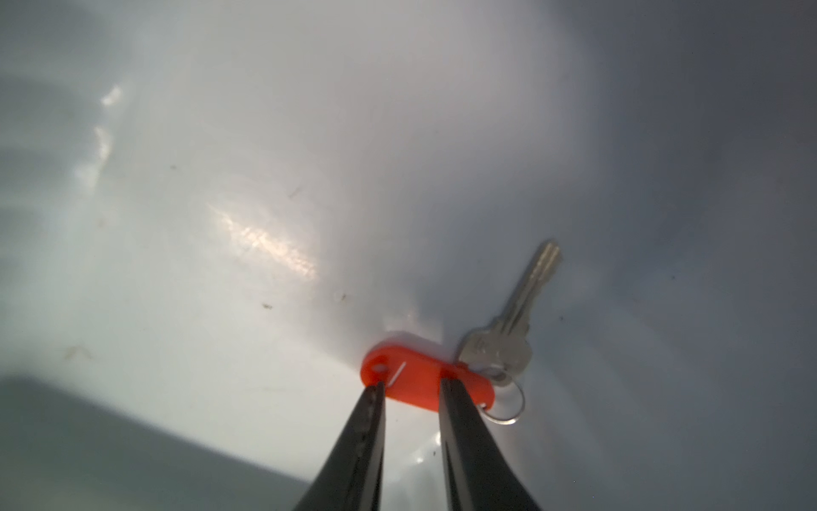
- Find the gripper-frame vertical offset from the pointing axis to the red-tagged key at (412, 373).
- Up: 1.0 centimeters.
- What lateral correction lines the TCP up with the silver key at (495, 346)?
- Right: 2.4 centimeters.
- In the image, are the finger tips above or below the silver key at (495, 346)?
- Below.
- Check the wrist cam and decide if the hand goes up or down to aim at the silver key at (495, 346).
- Up.
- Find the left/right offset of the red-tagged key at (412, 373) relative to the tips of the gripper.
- Left: 0.3 centimeters.
